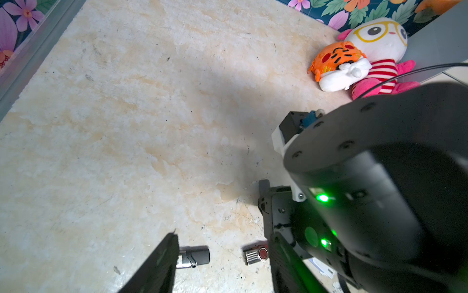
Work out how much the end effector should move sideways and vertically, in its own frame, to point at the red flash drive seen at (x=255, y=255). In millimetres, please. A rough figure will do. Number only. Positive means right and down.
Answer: [41, 154]
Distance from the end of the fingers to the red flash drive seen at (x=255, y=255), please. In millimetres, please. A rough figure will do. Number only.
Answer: 180
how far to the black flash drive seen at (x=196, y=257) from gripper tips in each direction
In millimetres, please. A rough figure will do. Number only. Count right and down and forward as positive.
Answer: [-43, 140, 74]
